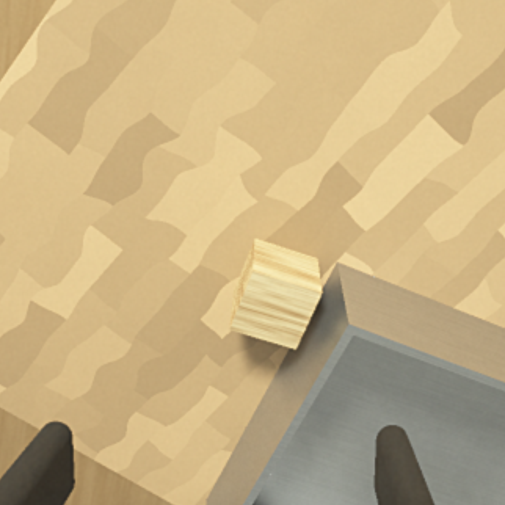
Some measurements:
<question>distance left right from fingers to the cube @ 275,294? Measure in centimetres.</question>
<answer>0.8 to the right</answer>
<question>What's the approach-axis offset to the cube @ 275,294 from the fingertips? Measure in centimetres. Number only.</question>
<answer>5.6</answer>
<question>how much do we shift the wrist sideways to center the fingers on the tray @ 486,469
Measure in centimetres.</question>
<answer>7.9 to the right</answer>
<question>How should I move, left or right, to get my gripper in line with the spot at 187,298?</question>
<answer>left</answer>
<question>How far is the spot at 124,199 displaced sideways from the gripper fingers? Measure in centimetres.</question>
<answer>3.3 to the left</answer>
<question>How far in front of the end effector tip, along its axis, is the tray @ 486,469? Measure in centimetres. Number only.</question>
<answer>9.6</answer>
